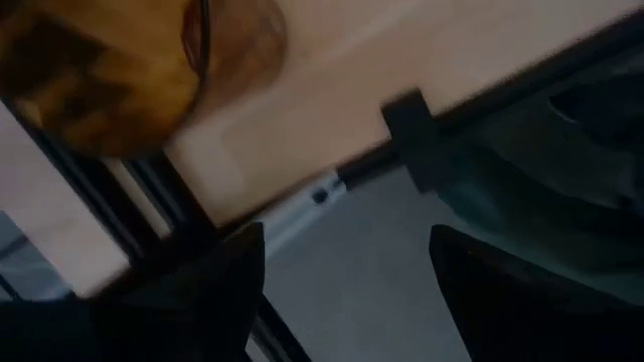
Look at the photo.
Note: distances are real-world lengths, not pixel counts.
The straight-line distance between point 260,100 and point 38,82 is 5 inches.
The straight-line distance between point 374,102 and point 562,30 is 4 inches.
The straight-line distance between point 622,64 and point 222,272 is 8 inches.
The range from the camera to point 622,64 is 6 inches.
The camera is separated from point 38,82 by 4 inches.
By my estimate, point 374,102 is 7 inches from the camera.
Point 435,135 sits 7 inches from the camera.
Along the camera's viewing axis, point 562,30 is 6 inches out.
